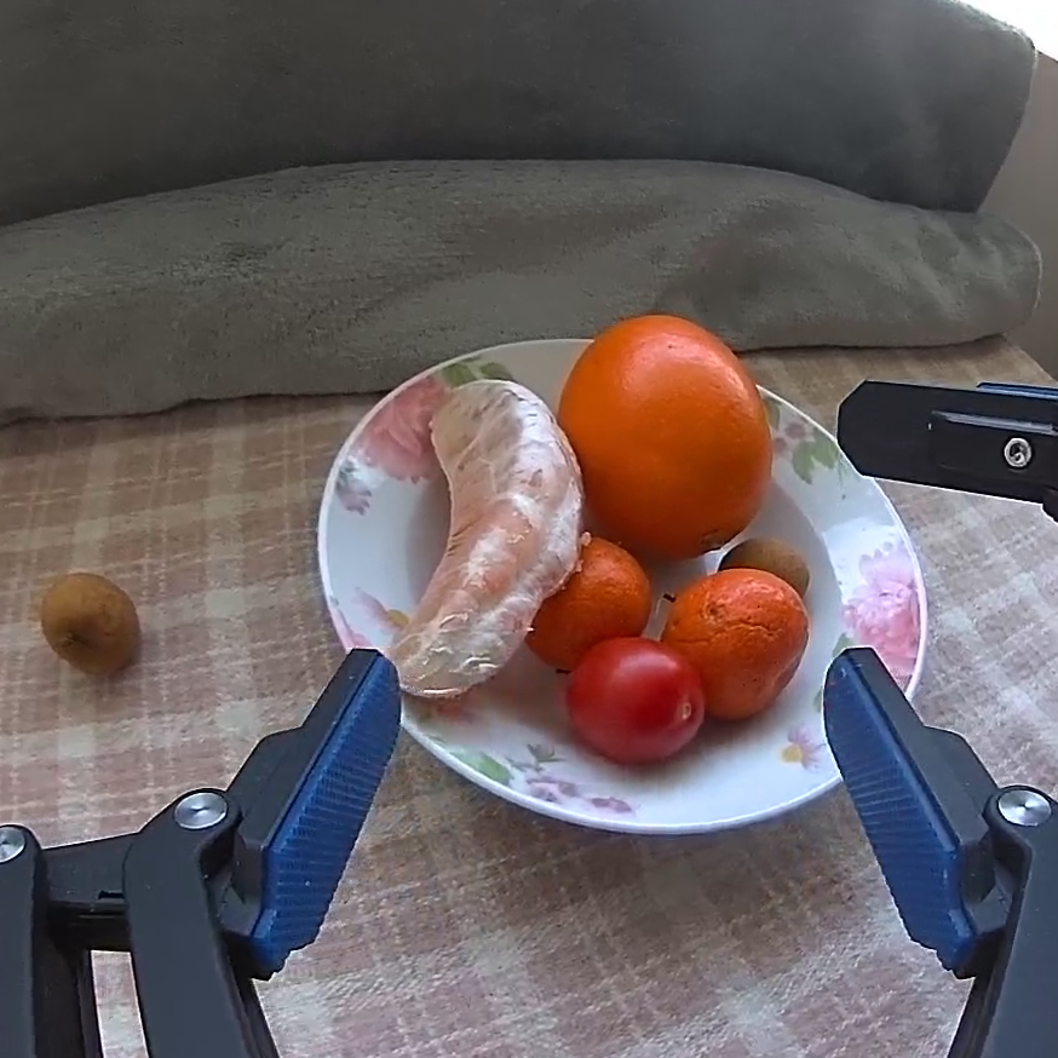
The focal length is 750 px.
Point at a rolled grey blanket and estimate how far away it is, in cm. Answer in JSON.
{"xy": [338, 266], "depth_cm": 24.6}
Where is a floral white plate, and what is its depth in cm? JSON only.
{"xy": [852, 533], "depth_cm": 23.8}
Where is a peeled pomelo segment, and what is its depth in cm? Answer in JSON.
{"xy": [495, 539], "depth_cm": 16.5}
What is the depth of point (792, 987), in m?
0.147
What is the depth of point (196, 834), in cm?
6.5
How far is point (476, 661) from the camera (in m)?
0.155
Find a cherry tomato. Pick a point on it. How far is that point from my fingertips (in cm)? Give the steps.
Where the fingertips would meet: pixel (611, 659), depth ≈ 13.1 cm
Cherry tomato: pixel (634, 699), depth ≈ 16.2 cm
Ahead = object depth - fingertip depth = 16.2 - 13.1 = 3.1 cm
Right of the fingertips ≈ 0.5 cm
Down from the fingertips ≈ 1.8 cm
Distance = √(ahead² + right² + down²) = √(3.1² + 0.5² + 1.8²) = 3.6 cm
